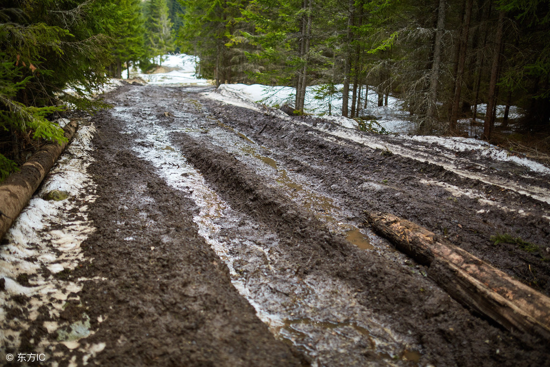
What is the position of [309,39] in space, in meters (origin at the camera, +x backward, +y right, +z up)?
(-13.39, 1.64, 6.87)

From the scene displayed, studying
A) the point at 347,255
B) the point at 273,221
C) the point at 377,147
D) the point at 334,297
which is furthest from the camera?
the point at 377,147

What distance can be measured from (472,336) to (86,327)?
355 cm

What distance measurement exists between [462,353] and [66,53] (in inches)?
317

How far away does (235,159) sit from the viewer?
6.77 meters

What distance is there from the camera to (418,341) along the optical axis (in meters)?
2.61

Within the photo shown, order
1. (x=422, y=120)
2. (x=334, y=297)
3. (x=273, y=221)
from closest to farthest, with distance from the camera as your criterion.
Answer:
(x=334, y=297)
(x=273, y=221)
(x=422, y=120)

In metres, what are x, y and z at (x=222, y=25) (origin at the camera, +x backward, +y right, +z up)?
(-22.28, -4.15, 12.55)

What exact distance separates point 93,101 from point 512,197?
848cm

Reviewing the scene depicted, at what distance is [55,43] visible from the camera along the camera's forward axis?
16.0 feet

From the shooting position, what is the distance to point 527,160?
6.37 meters

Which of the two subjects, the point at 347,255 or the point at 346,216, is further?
the point at 346,216

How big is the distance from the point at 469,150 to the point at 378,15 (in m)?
7.41

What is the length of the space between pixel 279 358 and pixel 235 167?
4.37 meters

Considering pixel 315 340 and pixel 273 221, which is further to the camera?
pixel 273 221

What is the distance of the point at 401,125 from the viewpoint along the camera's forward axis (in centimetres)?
1314

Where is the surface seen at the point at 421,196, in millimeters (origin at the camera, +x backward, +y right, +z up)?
(-4938, 2587, -232)

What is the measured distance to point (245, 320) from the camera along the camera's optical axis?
268 centimetres

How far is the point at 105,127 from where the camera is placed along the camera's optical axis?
8703 millimetres

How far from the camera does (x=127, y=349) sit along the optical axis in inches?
92.7

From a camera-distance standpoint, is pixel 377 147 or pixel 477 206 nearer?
pixel 477 206

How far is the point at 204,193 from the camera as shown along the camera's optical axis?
5.43 meters

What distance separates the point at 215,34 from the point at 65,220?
22398mm
